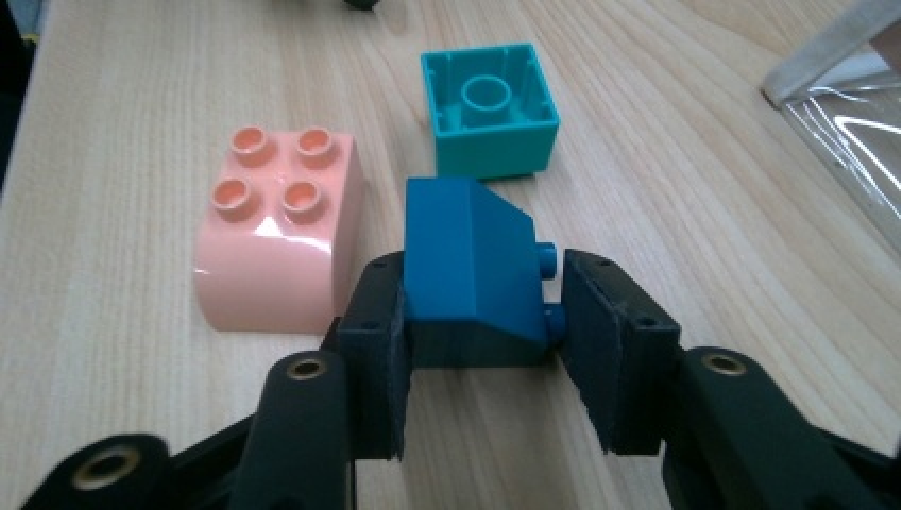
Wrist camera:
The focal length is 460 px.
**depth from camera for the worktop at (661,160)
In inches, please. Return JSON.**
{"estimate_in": 5.4}

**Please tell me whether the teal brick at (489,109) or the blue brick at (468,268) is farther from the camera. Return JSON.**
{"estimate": "teal brick"}

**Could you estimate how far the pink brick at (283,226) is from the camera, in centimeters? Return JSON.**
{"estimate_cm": 10.3}

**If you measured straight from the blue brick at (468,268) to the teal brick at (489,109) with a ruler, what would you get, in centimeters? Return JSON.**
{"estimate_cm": 5.5}

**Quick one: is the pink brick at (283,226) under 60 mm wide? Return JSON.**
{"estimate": true}

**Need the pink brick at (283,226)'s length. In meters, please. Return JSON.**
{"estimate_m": 0.049}

